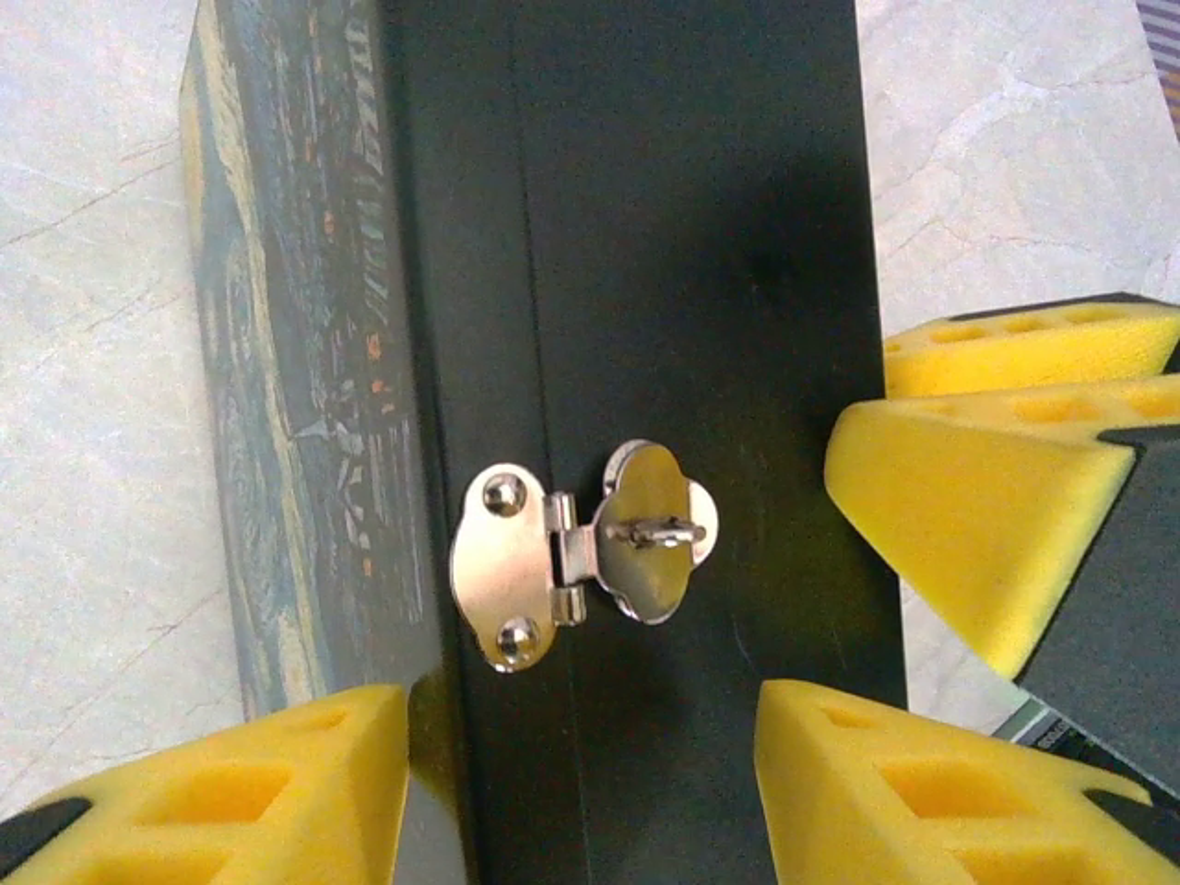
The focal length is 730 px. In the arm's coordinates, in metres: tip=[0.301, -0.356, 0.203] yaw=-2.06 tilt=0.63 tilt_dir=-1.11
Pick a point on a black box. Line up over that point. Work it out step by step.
Black box: at (681, 240)
Going straight down, the gripper lands at: (585, 718)
Error right in the picture ≈ 0.015 m
Error up in the picture ≈ 0.065 m
Picture right, in the arm's axes = (cos(yaw), sin(yaw)) = (cos(-2.06), sin(-2.06)) = (-0.470, -0.883)
Picture up, in the arm's axes = (-sin(yaw), cos(yaw)) = (0.883, -0.470)
Move = error right × picture right + error up × picture up = 0.015 × (-0.470, -0.883) + 0.065 × (0.883, -0.470) = (0.050, -0.044) m
Goal = tip + move = (0.301, -0.356) + (0.050, -0.044) = (0.351, -0.400) m
Distance to move = √(0.050² + (-0.044)²) = 0.067 m
Lined up before the move (within 0.02 m)? 0.067 ≥ 0.02, so no
